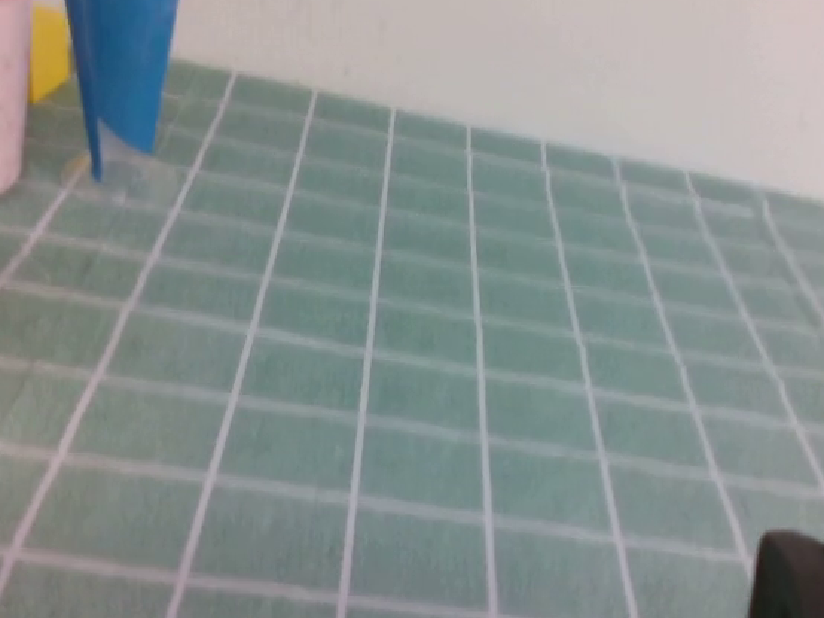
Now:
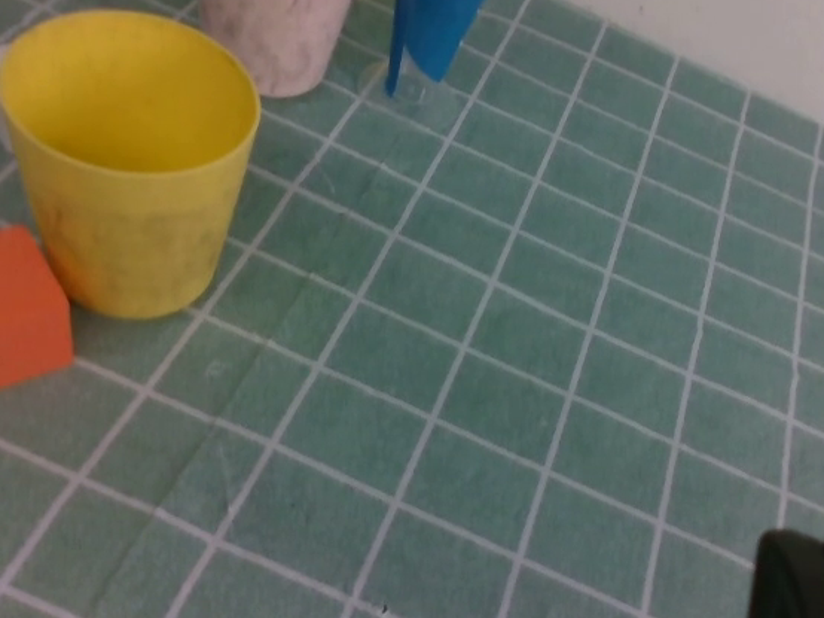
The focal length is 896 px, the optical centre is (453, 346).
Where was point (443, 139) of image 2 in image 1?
[169, 210]
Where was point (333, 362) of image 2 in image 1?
[79, 446]
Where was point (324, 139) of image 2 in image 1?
[31, 232]
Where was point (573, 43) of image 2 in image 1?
[287, 111]
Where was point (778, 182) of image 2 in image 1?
[519, 192]
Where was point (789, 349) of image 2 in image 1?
[569, 328]
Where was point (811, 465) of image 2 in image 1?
[622, 426]
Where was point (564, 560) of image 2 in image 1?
[394, 583]
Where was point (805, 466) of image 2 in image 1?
[616, 429]
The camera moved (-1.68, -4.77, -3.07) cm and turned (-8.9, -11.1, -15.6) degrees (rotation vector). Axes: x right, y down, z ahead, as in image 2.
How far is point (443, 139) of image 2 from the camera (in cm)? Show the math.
In image 1: (169, 210)
Lens distortion: small
Without the rotation = (169, 210) rotated by (8.9, 11.1, 15.6) degrees = (407, 23)
Parallax in y = 23 - 139 = -116 px
Pixels from centre = 23 - 346 = -323 px
Depth = (focal length * move down - pixels from centre * move ahead) / parallax = (896 * (-4.77) - (-323) * (-3.07)) / (-116) = (-4273.92 - 991.61) / (-116) = -5265.53 / (-116) = 45.4 cm
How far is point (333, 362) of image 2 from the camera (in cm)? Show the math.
In image 1: (79, 446)
Lens distortion: small
Without the rotation = (79, 446) rotated by (8.9, 11.1, 15.6) degrees = (274, 230)
Parallax in y = 230 - 362 = -132 px
Pixels from centre = 230 - 346 = -116 px
Depth = (focal length * move down - pixels from centre * move ahead) / parallax = (896 * (-4.77) - (-116) * (-3.07)) / (-132) = (-4273.92 - 356.12) / (-132) = -4630.04 / (-132) = 35.1 cm
